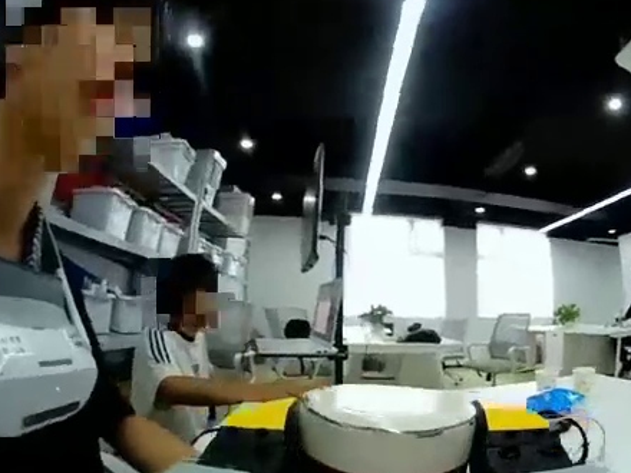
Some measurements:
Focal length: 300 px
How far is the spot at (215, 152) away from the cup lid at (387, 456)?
2.75 m

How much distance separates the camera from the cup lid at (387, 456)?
0.07 m

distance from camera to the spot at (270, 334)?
2.47 m

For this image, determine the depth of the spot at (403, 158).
3.54 m

